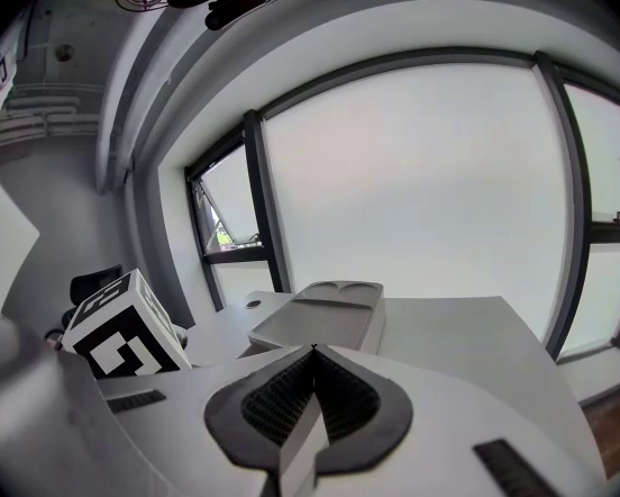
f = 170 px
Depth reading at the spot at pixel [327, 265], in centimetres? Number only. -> 93.2
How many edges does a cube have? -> A cube has 12 edges.
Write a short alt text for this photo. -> Gripper over a white desk by windows
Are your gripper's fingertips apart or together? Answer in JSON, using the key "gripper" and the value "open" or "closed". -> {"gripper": "closed"}
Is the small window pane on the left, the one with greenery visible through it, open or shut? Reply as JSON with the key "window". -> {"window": "open"}
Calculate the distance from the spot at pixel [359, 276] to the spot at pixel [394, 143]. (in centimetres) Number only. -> 65.6
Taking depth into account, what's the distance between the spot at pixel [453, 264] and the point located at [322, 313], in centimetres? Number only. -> 69.4
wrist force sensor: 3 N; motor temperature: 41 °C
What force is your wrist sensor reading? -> 3 N
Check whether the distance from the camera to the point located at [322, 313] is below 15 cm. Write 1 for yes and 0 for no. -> 0
